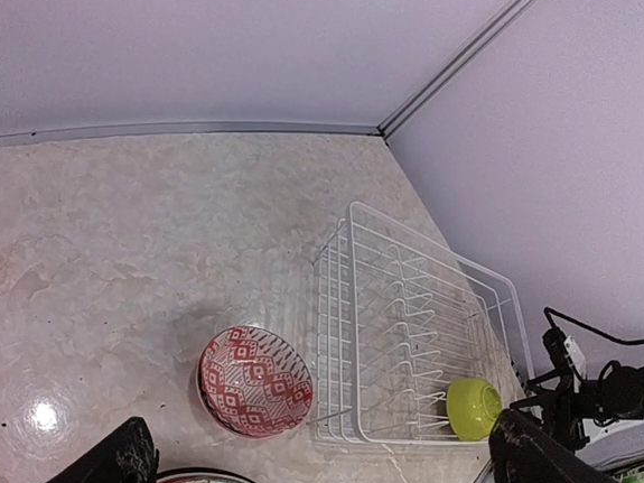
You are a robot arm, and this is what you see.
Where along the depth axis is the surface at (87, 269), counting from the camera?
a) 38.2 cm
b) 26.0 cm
a
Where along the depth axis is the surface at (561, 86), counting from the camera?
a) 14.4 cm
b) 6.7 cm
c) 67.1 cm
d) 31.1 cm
c
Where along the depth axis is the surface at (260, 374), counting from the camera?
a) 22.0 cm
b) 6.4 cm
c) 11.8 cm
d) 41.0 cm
d
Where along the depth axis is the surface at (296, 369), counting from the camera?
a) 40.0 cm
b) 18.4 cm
a
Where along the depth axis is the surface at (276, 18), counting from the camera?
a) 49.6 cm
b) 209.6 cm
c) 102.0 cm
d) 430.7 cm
a
